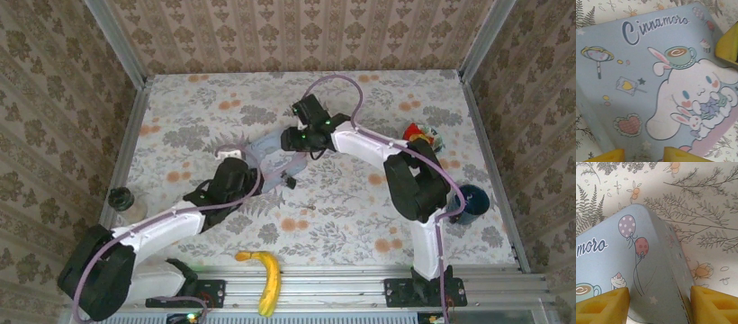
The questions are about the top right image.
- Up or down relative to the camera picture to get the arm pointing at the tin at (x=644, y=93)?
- Up, in the camera frame.
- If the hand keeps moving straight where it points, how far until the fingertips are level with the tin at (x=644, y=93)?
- Around 1.5 inches to go.
